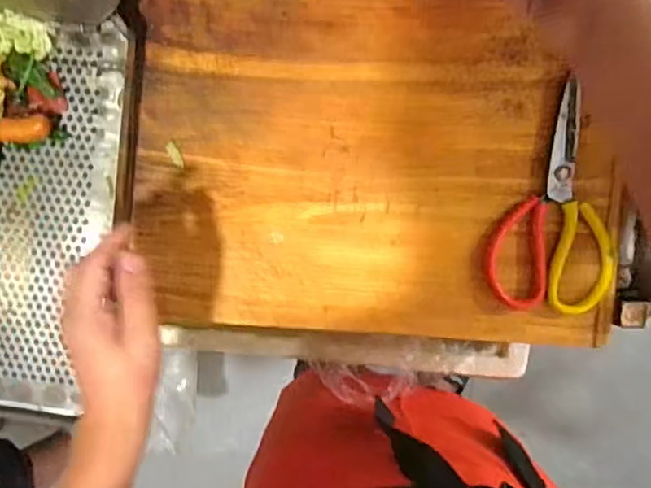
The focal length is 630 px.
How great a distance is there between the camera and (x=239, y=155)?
0.64 meters

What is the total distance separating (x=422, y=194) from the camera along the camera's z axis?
0.64 metres

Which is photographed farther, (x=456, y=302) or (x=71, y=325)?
(x=456, y=302)

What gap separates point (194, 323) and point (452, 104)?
33.5 centimetres

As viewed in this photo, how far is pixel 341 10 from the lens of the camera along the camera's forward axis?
0.62 meters

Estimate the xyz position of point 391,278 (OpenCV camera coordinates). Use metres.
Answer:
(0.064, 0.035, 0.636)

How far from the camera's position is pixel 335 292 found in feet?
2.09

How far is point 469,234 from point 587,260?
0.372 ft

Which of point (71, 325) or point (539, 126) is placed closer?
point (71, 325)

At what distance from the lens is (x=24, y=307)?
61.0 cm

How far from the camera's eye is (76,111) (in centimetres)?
59.3

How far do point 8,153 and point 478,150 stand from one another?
45.5 centimetres

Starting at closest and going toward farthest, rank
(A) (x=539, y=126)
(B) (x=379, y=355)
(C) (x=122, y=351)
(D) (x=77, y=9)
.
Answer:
(C) (x=122, y=351)
(D) (x=77, y=9)
(A) (x=539, y=126)
(B) (x=379, y=355)

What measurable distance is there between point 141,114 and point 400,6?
0.28 m

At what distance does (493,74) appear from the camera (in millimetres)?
628

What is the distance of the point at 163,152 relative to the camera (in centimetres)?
63.3

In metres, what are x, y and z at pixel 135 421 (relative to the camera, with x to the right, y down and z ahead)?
(-0.135, 0.126, 0.434)

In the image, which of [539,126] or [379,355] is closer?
[539,126]

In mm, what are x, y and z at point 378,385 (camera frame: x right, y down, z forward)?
(63, 173, 776)

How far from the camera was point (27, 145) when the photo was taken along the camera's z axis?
0.59 m

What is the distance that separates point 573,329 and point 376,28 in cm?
35.1

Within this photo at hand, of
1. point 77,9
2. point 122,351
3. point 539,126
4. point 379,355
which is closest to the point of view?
point 122,351

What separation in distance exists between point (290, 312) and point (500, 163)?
251mm
